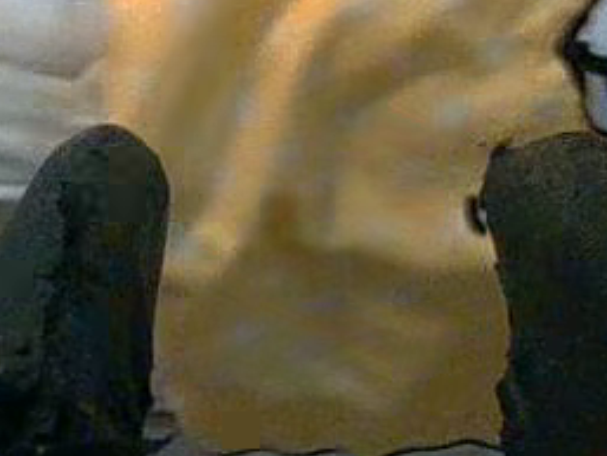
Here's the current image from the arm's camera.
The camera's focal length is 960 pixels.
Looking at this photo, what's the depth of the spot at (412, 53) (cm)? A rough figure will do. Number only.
32

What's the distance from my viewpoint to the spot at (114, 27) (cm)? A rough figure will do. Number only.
35

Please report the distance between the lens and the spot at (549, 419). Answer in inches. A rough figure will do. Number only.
4

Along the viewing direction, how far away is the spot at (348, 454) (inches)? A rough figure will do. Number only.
19

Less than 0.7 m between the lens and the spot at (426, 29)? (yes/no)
Yes

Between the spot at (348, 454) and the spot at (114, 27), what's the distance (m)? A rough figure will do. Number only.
0.25

